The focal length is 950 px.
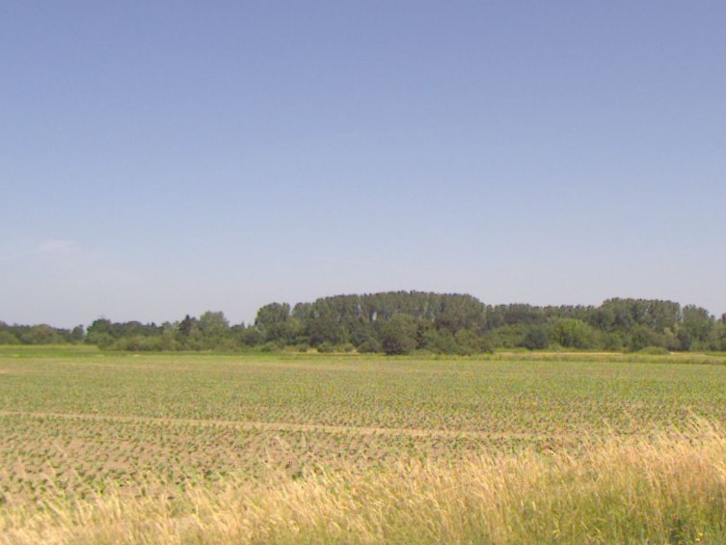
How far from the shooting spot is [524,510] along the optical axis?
723cm

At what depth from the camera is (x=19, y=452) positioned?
22041 millimetres

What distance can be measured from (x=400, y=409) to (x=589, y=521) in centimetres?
3093

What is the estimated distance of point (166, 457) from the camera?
19.6m

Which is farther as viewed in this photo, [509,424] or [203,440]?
[509,424]

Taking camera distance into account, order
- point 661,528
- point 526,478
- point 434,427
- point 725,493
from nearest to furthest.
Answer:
point 661,528, point 725,493, point 526,478, point 434,427

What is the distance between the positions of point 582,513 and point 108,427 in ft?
81.5

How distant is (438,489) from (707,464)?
2375 millimetres

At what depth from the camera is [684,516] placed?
22.9ft

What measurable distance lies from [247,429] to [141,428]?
3.53 meters

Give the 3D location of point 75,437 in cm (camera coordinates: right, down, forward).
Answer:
(-776, 433, 2627)

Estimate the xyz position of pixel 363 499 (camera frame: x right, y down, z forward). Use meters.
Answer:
(0.02, 1.69, 7.31)

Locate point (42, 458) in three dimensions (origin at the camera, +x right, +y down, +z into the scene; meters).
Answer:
(-6.82, 3.85, 20.74)

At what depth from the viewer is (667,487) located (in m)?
7.40

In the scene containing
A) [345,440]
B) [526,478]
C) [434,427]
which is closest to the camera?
[526,478]

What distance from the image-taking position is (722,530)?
23.7 ft

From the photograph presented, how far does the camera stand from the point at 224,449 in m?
22.0

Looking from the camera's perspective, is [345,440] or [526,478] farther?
[345,440]

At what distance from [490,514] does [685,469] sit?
2165mm

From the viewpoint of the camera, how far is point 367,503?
7562mm

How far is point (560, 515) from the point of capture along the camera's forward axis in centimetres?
677

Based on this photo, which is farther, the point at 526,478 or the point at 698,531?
the point at 526,478

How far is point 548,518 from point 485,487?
556mm
